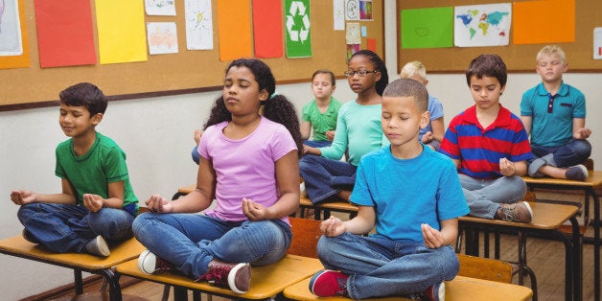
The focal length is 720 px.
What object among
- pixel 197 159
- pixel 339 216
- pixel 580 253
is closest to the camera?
pixel 580 253

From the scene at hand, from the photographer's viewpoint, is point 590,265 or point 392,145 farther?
point 590,265

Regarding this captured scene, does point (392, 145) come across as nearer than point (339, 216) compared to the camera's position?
Yes

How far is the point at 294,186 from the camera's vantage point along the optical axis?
252 cm

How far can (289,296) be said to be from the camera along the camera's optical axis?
6.79 ft

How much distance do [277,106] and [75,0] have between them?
159 centimetres

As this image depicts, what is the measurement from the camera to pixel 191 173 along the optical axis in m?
4.58

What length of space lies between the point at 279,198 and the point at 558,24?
404 centimetres

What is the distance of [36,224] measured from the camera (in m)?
2.70

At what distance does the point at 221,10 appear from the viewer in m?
4.62

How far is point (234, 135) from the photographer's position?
2.63 metres

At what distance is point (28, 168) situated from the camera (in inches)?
141

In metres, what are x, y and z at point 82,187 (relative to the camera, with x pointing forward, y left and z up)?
(2.89, 0.88, -0.15)

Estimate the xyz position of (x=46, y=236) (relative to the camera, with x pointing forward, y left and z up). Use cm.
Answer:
(265, 94, -32)

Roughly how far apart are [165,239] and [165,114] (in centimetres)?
216

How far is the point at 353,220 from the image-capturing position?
2217mm

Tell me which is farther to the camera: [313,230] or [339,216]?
[339,216]

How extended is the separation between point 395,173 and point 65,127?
54.7 inches

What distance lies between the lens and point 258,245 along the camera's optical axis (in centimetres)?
225

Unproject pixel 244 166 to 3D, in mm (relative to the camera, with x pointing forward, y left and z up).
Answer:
(2537, 199, -56)

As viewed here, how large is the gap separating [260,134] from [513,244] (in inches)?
107

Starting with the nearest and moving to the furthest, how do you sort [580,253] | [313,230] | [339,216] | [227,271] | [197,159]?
[227,271]
[313,230]
[580,253]
[197,159]
[339,216]

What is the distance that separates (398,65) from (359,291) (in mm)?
4849
